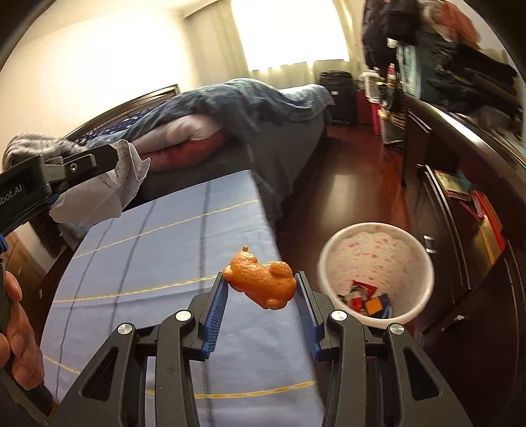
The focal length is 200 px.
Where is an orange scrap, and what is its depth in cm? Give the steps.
Location: (271, 288)
Edges: (232, 258), (292, 297)
Apparent size = √((292 - 232)² + (297 - 258)²) = 72 px
True size ≈ 4.2 cm
Distance from the camera = focal length × true size / apparent size = 200 × 4.2 / 72 = 11.7 cm
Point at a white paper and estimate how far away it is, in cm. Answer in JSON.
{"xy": [99, 199], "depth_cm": 11.4}
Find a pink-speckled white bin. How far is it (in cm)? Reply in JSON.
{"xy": [415, 295], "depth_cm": 28.6}
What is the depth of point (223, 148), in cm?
59.2
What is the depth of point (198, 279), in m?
0.267
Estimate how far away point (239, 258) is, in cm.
12.0
